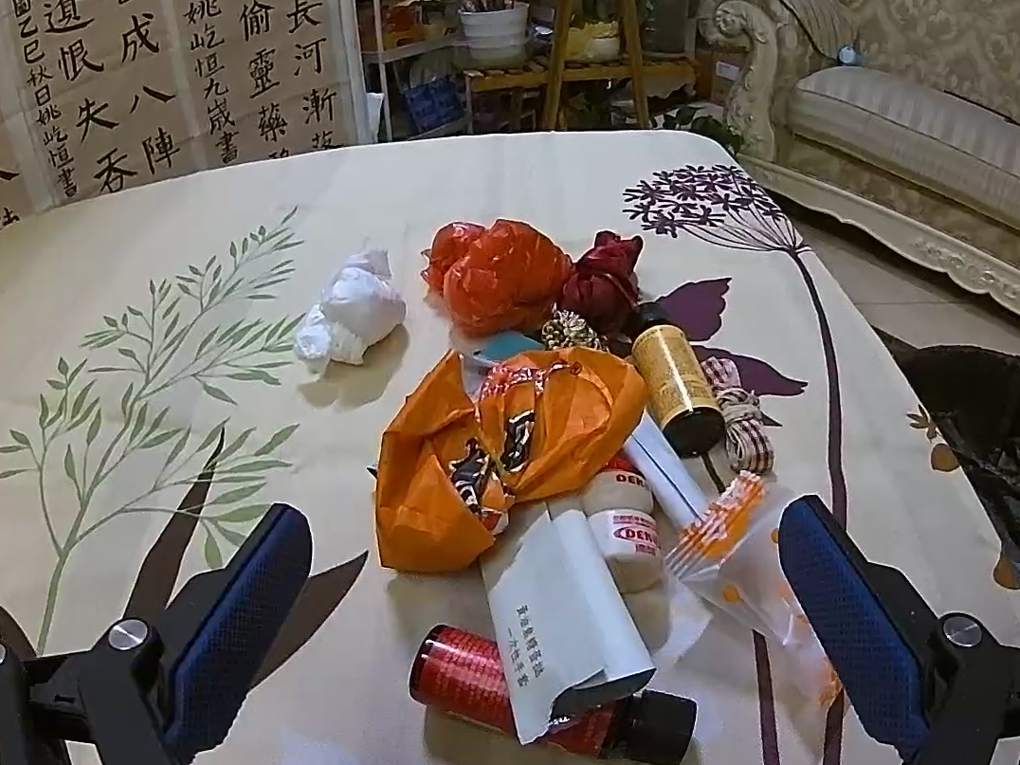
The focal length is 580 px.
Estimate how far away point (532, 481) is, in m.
0.163
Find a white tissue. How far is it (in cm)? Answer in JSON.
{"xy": [358, 308], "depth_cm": 23.5}
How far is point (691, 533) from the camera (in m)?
0.157
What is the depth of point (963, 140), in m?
1.109
